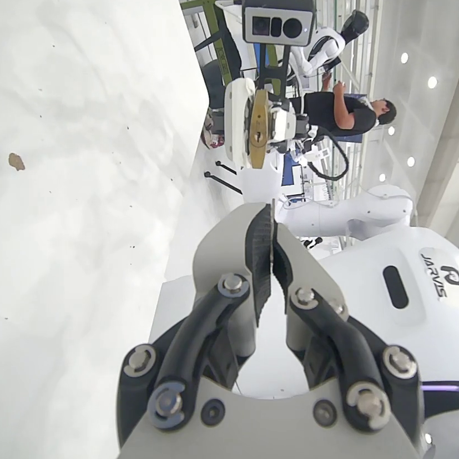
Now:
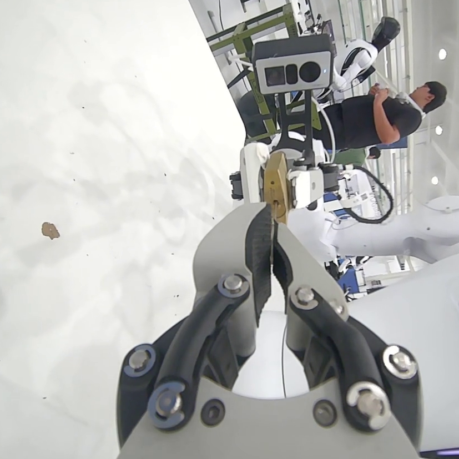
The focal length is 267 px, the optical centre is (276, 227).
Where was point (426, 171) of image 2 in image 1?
[375, 167]
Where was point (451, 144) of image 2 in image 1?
[400, 145]
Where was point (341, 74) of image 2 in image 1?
[308, 59]
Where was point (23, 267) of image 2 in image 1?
out of view
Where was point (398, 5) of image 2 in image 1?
[370, 1]
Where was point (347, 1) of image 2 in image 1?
out of view
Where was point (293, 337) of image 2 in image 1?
on the gripper
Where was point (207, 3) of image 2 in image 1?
out of view
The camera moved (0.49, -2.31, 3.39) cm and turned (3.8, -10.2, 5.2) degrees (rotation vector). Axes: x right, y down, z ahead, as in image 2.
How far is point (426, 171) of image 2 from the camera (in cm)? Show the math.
In image 1: (375, 167)
Lens distortion: small
With the camera's turn undone = (375, 167) rotated by (-3.8, 10.2, -5.2) degrees = (426, 170)
Parallax in y = 170 - 171 = -1 px, too small to triangulate
Estimated depth ~ 534.8 cm
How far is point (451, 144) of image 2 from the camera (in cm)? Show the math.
In image 1: (400, 145)
Lens distortion: too large to triangulate
Estimated depth ~ 473.6 cm
